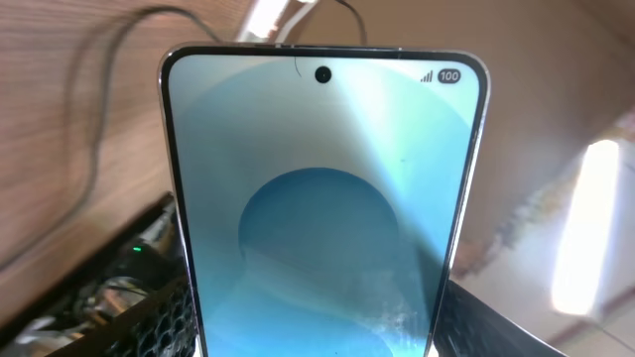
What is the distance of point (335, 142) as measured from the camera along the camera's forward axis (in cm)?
7.1

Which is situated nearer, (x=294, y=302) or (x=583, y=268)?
(x=294, y=302)

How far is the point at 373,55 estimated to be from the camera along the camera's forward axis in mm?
65

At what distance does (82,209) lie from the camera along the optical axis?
1.118 ft

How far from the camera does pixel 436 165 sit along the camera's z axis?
0.073 metres

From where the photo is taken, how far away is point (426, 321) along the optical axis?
8.9 centimetres

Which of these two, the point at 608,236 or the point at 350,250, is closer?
the point at 350,250

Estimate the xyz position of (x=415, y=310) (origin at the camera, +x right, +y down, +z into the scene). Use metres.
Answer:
(0.027, 0.036, 0.088)

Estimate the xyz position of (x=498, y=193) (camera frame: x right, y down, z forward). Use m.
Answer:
(0.507, 0.041, 0.897)

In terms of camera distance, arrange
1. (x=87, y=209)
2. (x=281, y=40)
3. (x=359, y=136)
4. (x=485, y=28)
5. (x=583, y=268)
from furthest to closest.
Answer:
(x=583, y=268) → (x=485, y=28) → (x=281, y=40) → (x=87, y=209) → (x=359, y=136)

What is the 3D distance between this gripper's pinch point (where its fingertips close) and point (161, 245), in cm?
51.6

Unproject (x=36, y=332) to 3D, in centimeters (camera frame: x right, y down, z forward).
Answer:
(-32.5, 17.7, 36.7)

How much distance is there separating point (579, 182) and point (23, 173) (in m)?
2.508

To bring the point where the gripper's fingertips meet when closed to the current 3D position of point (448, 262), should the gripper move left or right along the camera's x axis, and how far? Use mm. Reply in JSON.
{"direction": "right", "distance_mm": 35}

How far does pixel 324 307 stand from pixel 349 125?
0.165ft

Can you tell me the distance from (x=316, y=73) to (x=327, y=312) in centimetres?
6.3

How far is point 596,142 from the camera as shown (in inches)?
31.08

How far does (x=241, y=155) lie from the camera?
7.2 cm

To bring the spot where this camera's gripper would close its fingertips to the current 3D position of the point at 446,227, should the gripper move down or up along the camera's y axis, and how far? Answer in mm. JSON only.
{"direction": "up", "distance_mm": 22}

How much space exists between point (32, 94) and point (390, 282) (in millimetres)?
239

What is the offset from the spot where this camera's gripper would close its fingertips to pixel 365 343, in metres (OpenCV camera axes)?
(0.015, 0.014, -0.003)

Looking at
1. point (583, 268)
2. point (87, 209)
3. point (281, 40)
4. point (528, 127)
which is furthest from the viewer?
point (583, 268)

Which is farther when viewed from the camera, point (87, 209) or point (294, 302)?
point (87, 209)

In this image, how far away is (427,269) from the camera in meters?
0.083

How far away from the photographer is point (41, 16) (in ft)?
0.565

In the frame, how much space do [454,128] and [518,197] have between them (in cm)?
98.0
